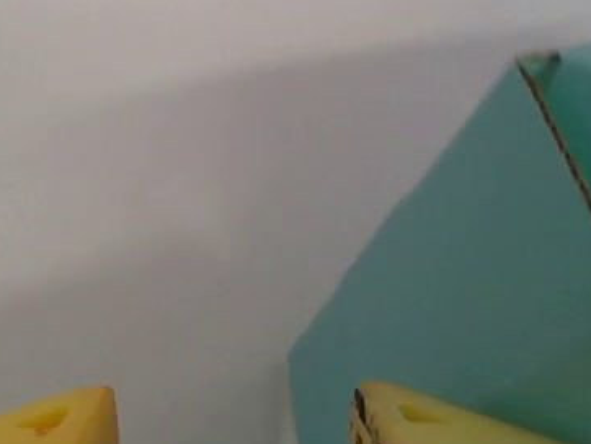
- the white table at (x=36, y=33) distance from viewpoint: 190mm
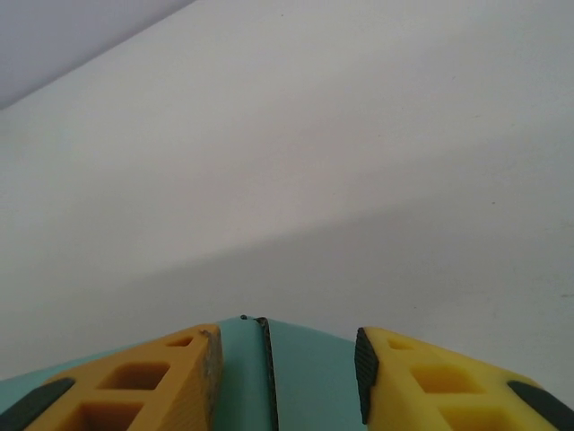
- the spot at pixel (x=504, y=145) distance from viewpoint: 188mm
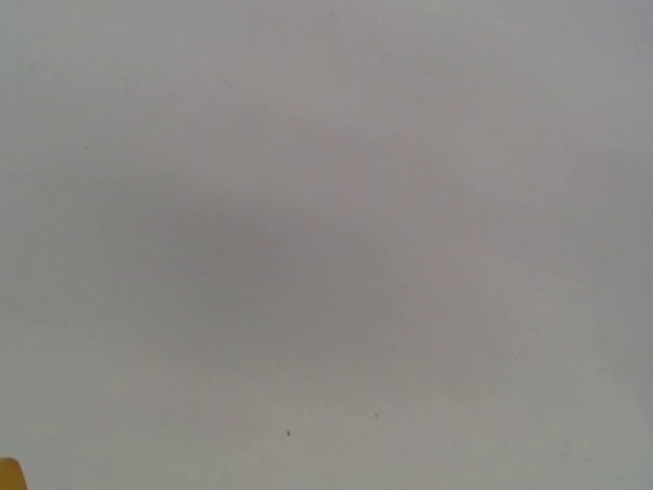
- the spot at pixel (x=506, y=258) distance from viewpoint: 271mm
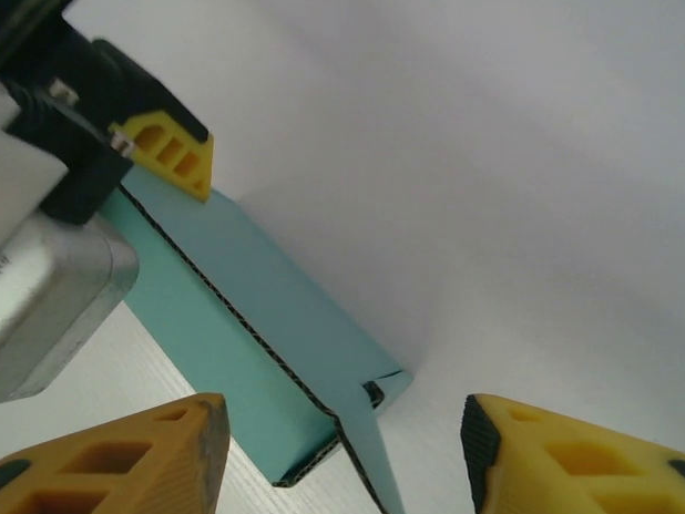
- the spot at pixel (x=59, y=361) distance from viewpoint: 92mm
